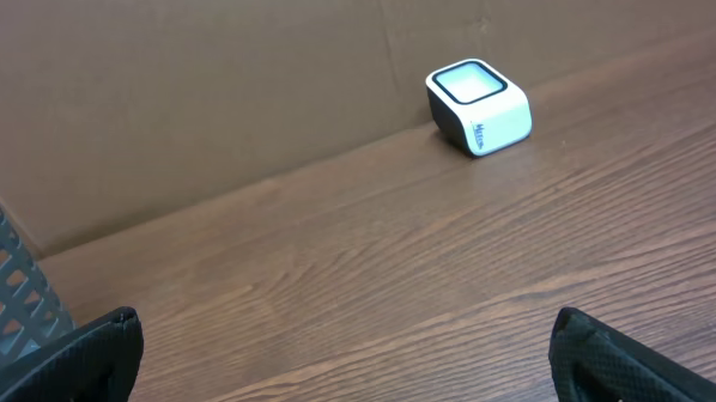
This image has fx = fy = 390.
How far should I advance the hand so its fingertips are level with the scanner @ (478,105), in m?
Roughly 0.402 m ahead of the tips.
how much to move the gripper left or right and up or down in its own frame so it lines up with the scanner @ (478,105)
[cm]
Move 16.9 cm to the right and 4.1 cm down.
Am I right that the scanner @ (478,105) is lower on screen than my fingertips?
No.
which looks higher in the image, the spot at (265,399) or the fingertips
In the image, the fingertips appear higher than the spot at (265,399).
